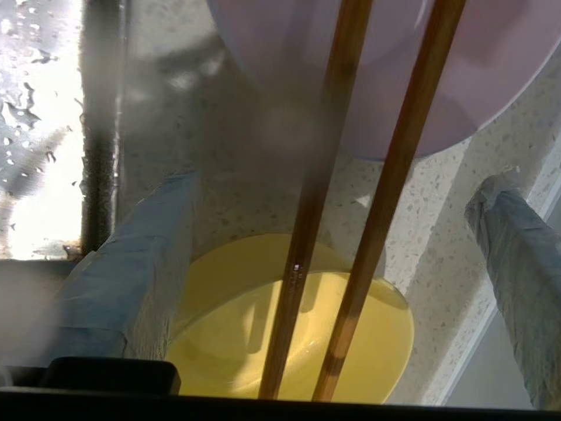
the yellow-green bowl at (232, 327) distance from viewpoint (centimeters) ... 18.2
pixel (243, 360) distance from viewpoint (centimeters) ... 19.3
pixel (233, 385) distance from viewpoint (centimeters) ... 19.6
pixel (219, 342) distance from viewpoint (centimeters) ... 18.4
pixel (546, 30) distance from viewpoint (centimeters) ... 11.7
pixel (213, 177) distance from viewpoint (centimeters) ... 15.7
